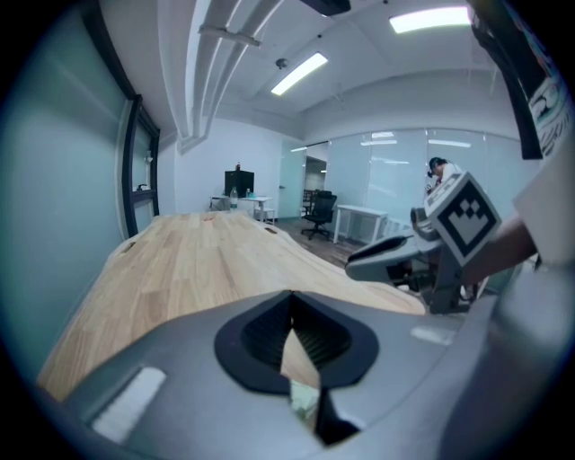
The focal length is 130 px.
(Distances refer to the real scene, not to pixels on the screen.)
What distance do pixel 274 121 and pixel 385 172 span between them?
9.839 ft

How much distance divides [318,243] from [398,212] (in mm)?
1692

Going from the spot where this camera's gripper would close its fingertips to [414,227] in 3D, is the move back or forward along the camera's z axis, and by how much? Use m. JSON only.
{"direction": "forward", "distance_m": 0.041}

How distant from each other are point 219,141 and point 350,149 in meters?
2.962

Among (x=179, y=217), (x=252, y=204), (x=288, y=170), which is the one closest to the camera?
(x=179, y=217)

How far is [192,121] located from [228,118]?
1.196 meters

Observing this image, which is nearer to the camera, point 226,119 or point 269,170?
point 226,119

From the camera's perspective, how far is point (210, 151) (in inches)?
96.75

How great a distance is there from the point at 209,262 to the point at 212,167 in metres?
2.957

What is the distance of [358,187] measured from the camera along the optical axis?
277.4 cm

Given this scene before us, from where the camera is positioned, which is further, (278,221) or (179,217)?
(278,221)

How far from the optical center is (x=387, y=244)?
0.176m

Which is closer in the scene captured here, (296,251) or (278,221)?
(296,251)

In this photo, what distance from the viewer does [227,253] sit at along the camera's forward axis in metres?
0.444

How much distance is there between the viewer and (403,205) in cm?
209.9

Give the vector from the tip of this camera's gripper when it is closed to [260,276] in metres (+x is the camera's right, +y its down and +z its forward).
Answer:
(-0.084, 0.083, 0.236)

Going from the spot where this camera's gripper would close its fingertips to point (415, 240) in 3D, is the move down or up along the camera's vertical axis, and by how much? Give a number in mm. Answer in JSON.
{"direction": "up", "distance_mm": 34}

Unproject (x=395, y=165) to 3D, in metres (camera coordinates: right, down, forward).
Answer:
(2.040, -1.147, 2.098)

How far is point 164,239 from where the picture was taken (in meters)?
0.477

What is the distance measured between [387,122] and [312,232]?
2.850 meters

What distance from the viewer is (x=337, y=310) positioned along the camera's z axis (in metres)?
0.071

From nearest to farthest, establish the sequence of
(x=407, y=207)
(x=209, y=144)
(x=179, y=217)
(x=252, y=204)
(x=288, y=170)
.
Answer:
1. (x=179, y=217)
2. (x=407, y=207)
3. (x=209, y=144)
4. (x=252, y=204)
5. (x=288, y=170)

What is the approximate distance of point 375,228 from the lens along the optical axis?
2.040 meters

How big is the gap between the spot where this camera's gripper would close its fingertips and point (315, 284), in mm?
247

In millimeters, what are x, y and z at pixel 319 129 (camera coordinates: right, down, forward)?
(826, -2659, 3279)

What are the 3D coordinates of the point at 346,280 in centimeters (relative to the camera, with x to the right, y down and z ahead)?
(15.8, 15.5, 34.8)

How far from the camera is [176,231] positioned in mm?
588
